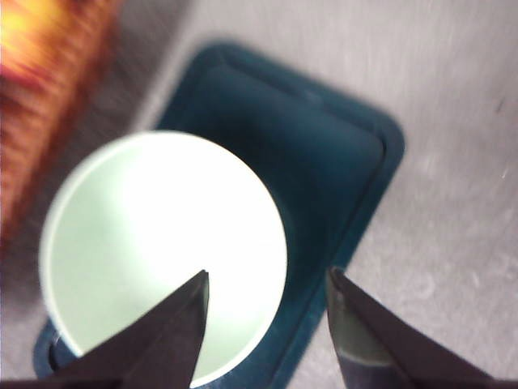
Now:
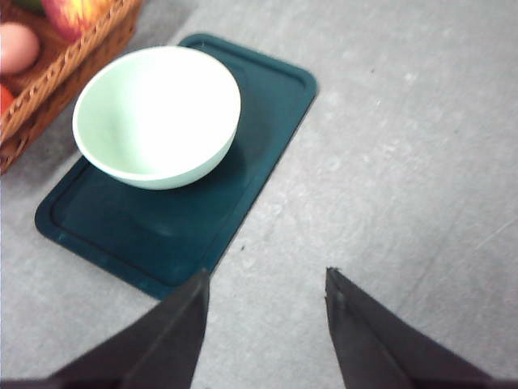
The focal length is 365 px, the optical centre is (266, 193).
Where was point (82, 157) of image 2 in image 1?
hidden
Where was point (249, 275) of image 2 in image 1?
out of view
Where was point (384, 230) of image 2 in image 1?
out of view
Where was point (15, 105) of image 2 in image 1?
out of view
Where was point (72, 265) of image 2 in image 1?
out of view
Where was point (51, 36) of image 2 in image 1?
hidden
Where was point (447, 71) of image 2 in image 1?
out of view
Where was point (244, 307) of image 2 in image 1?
out of view
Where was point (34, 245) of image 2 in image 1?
out of view
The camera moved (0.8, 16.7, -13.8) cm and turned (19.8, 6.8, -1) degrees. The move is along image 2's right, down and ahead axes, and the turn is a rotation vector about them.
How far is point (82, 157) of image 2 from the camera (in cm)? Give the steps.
Match in image 1: hidden, so can't triangulate
Depth by eye ≈ 34.7 cm
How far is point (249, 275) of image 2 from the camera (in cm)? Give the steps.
Match in image 1: out of view, so can't triangulate
Depth by eye ≈ 30.1 cm
